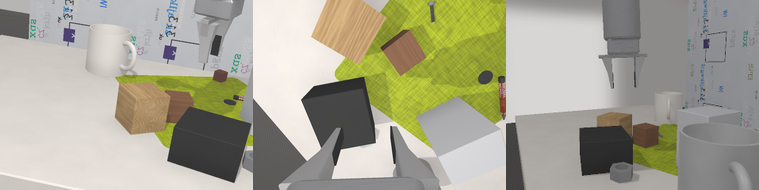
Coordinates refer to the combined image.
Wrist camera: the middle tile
When the block seen at (x=403, y=51) and the coin seen at (x=485, y=77) are compared by camera distance, the farther is the coin.
The vector from the spot at pixel (x=272, y=49) to the pencil seen at (x=502, y=95) has a length of 37.3 centimeters.
Checking the bolt seen at (x=431, y=10) against the pencil seen at (x=502, y=95), the one with less depth is the bolt.
In terms of distance to the camera, between the spot at pixel (x=283, y=174) and the box seen at (x=341, y=111) the larger belongs to the spot at pixel (x=283, y=174).
In terms of distance to the camera, between the spot at pixel (x=288, y=64) and the spot at pixel (x=364, y=28) the larger belongs to the spot at pixel (x=288, y=64).
The camera sees the spot at pixel (x=420, y=104) at a depth of 27.1 centimeters.
The distance from the camera to the spot at pixel (x=272, y=49) comes out to 22.0 centimeters.
